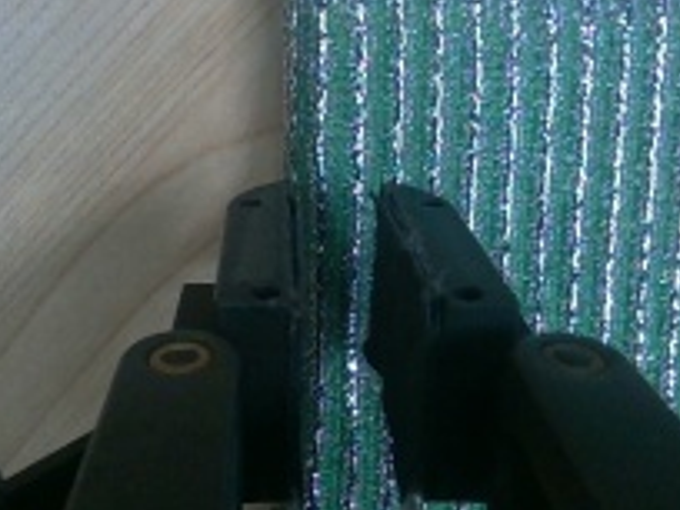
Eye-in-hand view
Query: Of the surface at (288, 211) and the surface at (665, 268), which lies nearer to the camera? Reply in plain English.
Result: The surface at (288, 211) is the nearer one.
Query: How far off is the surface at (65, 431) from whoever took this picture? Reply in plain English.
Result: About 12.6 cm from the camera.
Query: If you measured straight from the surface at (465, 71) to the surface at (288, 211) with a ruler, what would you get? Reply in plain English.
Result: I'd say 3.6 cm.
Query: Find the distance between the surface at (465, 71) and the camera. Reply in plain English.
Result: Maybe 11.0 cm.
